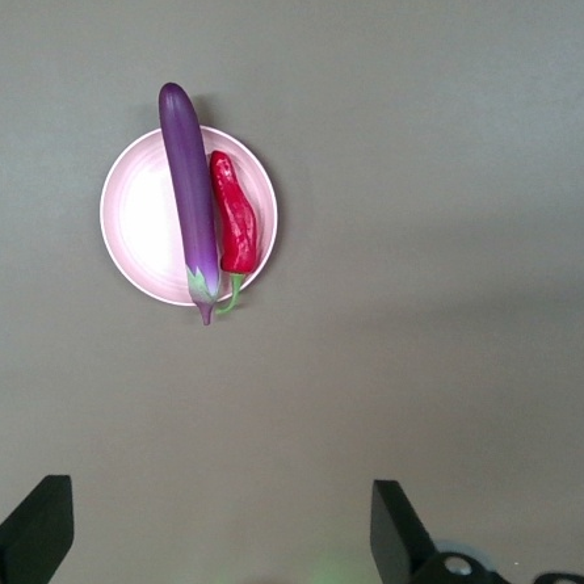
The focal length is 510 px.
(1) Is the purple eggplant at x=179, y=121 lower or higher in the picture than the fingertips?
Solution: Higher.
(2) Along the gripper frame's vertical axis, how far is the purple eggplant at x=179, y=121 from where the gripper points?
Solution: Up: 22.7 cm.
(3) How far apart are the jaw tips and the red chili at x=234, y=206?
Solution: About 41.6 cm.
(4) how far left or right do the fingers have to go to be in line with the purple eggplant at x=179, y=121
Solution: Left: 6.5 cm.
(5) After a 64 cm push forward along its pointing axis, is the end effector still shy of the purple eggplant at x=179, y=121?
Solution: No.
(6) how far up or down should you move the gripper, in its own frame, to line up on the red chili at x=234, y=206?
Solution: Up: 14.6 cm.
